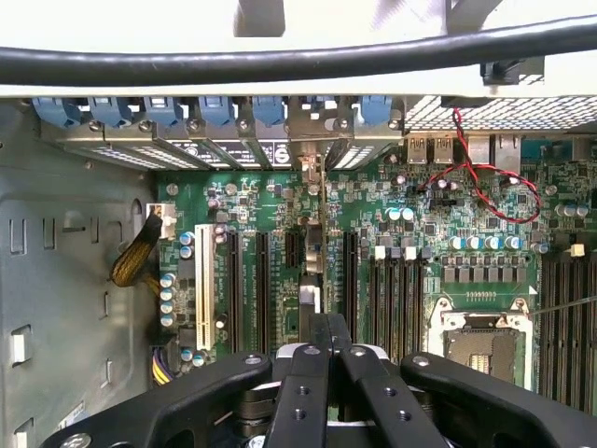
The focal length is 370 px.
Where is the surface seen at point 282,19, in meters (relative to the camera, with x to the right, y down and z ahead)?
(-0.011, -0.146, 0.254)

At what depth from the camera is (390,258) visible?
248 millimetres

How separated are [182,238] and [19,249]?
117 mm

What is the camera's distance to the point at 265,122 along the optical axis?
0.471 feet

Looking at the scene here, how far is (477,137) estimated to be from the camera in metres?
0.231

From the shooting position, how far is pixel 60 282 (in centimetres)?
16.6

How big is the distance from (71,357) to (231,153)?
0.126 metres

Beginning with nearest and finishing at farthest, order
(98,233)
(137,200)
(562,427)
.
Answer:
(562,427)
(98,233)
(137,200)

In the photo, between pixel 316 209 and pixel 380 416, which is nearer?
pixel 380 416

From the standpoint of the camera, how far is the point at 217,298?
0.262 metres

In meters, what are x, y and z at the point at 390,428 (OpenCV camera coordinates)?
(0.018, 0.040, 0.072)

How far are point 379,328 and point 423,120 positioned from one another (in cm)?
14.4

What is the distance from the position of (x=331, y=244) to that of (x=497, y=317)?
0.131 meters

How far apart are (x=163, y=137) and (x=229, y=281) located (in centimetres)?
12.8

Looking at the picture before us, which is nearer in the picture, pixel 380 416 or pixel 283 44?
pixel 380 416

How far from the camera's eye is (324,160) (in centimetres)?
20.4

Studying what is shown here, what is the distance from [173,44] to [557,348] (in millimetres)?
309

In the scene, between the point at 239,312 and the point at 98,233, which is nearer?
the point at 98,233

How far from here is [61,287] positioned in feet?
0.547

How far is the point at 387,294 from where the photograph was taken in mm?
260

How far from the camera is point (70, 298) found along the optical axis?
0.571 feet

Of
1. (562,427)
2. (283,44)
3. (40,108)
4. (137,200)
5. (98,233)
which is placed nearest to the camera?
(562,427)

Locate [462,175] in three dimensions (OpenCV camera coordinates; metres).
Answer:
(0.116, -0.037, 0.259)
